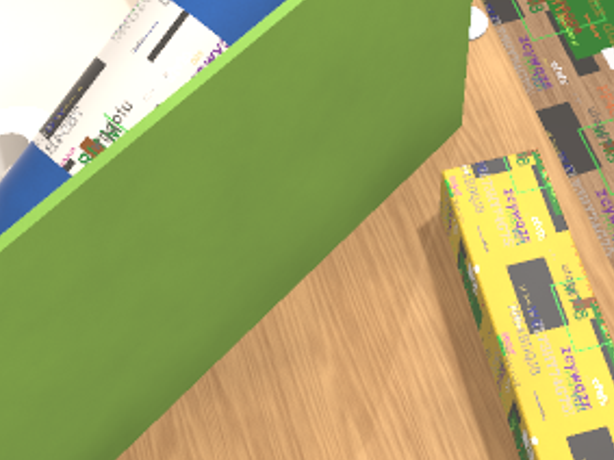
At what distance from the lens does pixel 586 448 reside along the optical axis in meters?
0.363

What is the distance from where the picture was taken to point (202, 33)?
368 millimetres

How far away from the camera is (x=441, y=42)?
408mm

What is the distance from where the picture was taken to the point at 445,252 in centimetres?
45.3

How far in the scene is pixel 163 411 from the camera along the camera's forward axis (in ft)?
1.400

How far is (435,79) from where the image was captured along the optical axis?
0.427 meters

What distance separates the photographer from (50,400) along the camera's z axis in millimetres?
348

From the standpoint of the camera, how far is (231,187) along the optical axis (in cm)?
35.1

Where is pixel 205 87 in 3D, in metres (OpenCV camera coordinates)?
(-0.031, -0.044, 0.302)
